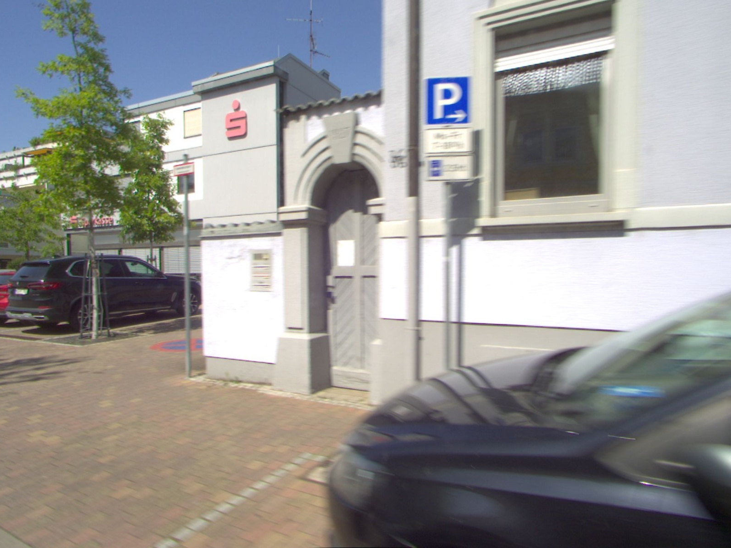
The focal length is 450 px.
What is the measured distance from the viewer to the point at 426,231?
14.6 ft

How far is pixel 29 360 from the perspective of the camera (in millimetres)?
7076

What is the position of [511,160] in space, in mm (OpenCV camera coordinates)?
(1451, -1087, 4492)

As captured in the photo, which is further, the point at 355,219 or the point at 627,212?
the point at 355,219

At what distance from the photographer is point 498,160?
171 inches

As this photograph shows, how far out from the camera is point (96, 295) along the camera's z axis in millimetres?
9719

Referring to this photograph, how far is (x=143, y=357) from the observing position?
7267 millimetres

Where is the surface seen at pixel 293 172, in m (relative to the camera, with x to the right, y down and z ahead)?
(-0.86, -1.16, 5.37)

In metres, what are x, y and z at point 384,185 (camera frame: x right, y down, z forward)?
(0.21, -0.91, 4.83)

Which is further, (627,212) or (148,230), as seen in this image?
(148,230)

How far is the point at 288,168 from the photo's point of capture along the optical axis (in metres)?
5.43

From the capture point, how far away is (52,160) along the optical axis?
28.9 ft

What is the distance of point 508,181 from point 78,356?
23.3 ft

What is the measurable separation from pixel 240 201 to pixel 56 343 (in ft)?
39.5

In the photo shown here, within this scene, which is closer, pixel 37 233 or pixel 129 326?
pixel 129 326

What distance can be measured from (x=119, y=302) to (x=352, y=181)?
28.5ft

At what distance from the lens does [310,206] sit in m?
5.18

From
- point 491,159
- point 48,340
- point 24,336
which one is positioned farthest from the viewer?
point 24,336

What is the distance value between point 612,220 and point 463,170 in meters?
1.37

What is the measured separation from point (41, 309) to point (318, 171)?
8.34m

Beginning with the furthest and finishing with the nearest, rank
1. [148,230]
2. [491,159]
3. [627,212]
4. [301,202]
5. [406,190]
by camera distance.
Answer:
[148,230], [301,202], [406,190], [491,159], [627,212]

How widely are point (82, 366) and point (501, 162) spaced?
6.45 meters

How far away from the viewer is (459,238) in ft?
14.3
